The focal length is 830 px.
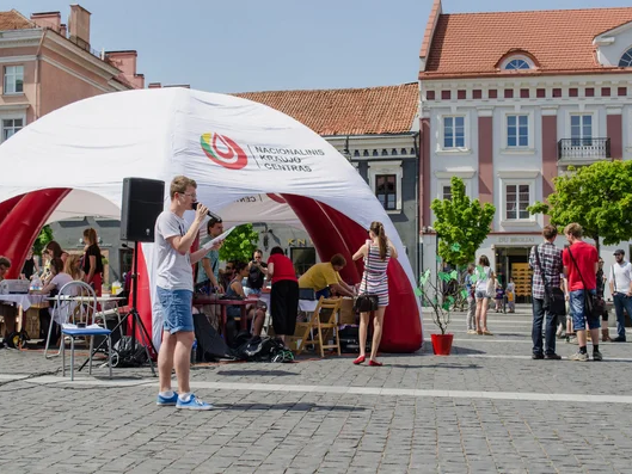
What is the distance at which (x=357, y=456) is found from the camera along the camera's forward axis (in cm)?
552

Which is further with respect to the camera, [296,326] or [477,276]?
[477,276]

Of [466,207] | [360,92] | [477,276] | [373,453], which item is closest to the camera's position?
[373,453]

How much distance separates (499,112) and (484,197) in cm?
418

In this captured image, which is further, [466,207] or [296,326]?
[466,207]

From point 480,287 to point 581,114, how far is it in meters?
24.5

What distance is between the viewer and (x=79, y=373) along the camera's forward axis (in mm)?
10079

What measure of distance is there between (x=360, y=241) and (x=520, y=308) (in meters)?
25.3

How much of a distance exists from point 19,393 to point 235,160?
5.54 meters

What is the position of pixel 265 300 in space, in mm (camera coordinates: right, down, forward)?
(-855, 1079, 14111)

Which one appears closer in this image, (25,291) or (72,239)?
(25,291)

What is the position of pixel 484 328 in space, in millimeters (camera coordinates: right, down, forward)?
(3757, 2052, 18515)

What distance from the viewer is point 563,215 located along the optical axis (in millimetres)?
33643

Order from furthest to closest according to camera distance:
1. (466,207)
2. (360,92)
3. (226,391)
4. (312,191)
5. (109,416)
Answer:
(360,92) → (466,207) → (312,191) → (226,391) → (109,416)

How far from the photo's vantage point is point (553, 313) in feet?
39.7

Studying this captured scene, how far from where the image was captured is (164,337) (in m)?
7.26

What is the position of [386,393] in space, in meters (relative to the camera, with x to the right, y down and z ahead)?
(0.72, 1.60, 8.50)

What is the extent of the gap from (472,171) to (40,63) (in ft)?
72.8

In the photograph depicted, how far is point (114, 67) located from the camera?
4878 cm

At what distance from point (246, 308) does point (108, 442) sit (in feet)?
22.2

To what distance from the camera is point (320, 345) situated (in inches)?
482

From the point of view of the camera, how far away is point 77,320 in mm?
12854

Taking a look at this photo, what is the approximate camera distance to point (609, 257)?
126 feet
